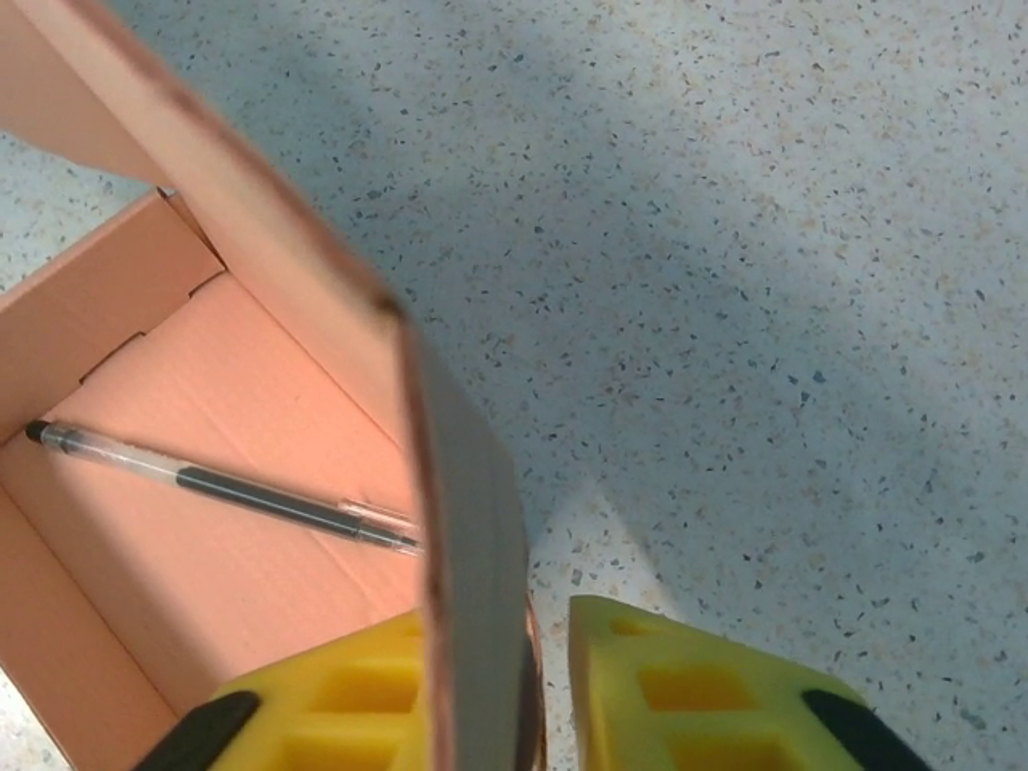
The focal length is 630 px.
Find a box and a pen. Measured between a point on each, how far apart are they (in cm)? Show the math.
Box: pixel (212, 330), depth ~ 21.6 cm
Pen: pixel (350, 521), depth ~ 19.6 cm
Offset across the image ~ 8.1 cm
Depth offset = 21.6 - 19.6 = 2.0 cm
Straight-line distance = sqrt(offset across the image**2 + depth offset**2) = sqrt(8.1**2 + 2.0**2) = 8.3 cm
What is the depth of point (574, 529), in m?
0.20
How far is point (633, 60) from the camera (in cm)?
25.3
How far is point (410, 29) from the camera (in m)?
0.26
